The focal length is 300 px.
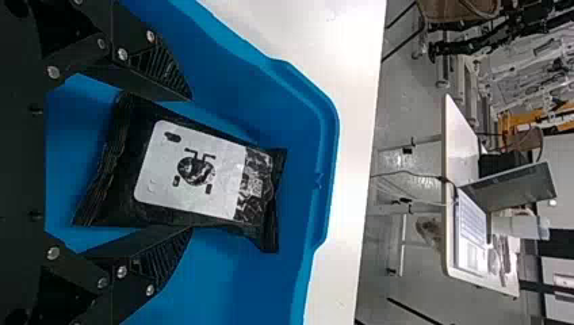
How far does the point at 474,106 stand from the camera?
13.338 feet

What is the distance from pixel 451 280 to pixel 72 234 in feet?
11.240

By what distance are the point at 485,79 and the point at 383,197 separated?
3463mm

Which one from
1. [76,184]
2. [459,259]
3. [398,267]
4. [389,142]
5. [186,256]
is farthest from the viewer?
[389,142]

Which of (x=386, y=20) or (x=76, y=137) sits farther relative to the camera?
(x=386, y=20)

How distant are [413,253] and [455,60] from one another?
260.7 centimetres

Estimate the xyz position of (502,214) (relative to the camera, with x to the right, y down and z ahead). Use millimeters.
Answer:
(884, 223, 1215)

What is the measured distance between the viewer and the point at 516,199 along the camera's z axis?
1.020 metres

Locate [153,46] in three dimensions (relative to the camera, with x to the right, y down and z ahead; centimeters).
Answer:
(-6.2, -5.2, 13.2)

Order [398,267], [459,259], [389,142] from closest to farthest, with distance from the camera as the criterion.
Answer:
1. [459,259]
2. [398,267]
3. [389,142]

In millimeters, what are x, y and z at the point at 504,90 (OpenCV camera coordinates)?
(3212, -1075, 4386)

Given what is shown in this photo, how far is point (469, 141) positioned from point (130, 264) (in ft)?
4.194

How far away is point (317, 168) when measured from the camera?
24.3cm

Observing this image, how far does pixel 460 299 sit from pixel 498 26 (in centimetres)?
270.2

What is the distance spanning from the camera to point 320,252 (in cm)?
34.5

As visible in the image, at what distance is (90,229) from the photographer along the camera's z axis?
17.9cm

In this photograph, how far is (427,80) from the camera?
2.933 metres

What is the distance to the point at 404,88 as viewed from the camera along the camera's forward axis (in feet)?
8.203

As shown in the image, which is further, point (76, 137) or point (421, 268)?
point (421, 268)

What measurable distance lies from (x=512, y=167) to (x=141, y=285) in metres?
1.362

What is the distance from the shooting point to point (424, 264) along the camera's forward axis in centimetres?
245.4

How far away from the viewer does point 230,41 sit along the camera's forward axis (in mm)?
192

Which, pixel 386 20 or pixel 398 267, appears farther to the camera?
pixel 386 20
